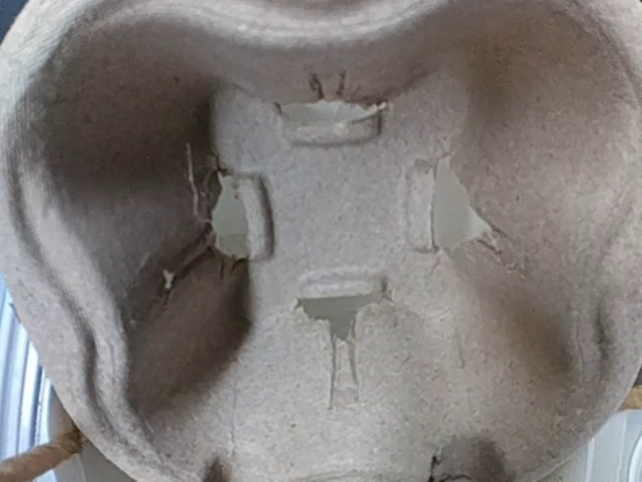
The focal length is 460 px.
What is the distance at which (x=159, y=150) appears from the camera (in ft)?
0.26

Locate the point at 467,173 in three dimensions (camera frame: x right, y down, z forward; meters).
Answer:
(0.030, -0.014, 0.089)

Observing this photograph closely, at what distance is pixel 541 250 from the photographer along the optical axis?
0.07m

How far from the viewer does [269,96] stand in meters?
0.08

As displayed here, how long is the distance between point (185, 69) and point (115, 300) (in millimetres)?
39

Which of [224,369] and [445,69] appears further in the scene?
[224,369]

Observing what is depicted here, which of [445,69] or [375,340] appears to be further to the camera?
[375,340]

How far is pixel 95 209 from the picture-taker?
0.223ft

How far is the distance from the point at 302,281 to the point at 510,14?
7.0 cm

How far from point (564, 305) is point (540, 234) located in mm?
13

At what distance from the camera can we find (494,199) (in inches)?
3.31

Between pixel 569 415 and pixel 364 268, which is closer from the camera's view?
pixel 569 415

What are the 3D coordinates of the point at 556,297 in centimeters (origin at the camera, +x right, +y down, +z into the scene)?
(4.1, 0.9, 7.2)

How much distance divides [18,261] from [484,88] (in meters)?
0.08

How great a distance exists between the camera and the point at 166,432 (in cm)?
8.1

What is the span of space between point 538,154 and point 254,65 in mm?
49

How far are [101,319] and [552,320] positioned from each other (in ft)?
0.25

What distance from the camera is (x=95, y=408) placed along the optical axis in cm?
7.2

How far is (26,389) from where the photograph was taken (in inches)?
11.74

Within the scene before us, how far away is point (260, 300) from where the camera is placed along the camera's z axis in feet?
0.34

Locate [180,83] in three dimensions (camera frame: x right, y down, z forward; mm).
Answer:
(-24, -27, 72)
